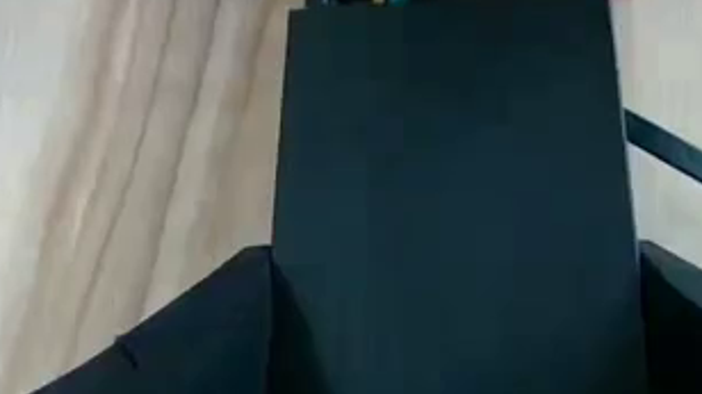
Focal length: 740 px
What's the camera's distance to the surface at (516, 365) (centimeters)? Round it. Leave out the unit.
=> 8
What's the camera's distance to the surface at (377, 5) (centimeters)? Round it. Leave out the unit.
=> 10
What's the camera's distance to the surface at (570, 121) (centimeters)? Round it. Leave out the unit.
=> 9
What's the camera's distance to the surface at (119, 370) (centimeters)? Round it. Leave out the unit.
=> 7
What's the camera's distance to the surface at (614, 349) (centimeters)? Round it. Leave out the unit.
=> 8
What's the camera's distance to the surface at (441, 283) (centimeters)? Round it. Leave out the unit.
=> 9
